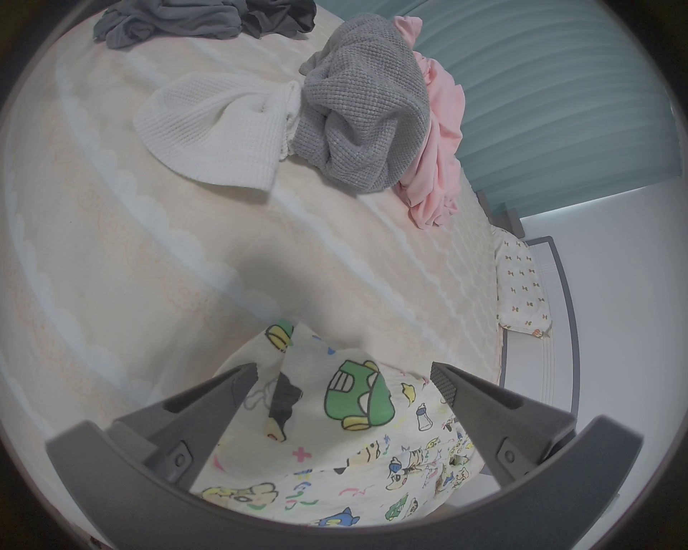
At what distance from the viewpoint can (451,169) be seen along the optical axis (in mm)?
253

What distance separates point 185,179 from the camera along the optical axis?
82 millimetres

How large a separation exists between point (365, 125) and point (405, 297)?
17.2 centimetres

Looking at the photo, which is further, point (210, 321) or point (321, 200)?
point (321, 200)

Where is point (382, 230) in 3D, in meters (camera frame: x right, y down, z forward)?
(0.043, -0.049, 0.199)

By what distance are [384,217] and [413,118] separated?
11.1 centimetres

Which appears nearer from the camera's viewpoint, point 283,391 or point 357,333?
point 283,391

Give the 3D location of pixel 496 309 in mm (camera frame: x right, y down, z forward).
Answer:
(727, 163, 717)

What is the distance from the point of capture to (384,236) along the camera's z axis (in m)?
0.199

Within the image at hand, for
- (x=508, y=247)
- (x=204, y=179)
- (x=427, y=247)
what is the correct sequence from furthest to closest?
(x=508, y=247) → (x=427, y=247) → (x=204, y=179)

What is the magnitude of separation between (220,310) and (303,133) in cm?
13.1

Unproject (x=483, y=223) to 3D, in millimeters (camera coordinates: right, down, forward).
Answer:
(768, -282, 846)

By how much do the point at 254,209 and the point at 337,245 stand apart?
70mm

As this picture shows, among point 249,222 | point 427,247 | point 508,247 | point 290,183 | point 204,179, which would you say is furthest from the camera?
point 508,247

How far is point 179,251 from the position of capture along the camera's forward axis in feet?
0.263

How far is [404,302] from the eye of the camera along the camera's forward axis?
0.203 m

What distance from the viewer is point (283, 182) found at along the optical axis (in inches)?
5.10

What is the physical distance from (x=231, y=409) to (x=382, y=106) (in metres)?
0.190

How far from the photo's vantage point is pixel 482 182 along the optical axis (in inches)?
45.02

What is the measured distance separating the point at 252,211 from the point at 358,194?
0.112m

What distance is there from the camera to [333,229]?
15.3cm

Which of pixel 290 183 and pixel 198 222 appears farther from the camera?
pixel 290 183

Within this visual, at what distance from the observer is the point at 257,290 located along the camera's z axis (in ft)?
0.348
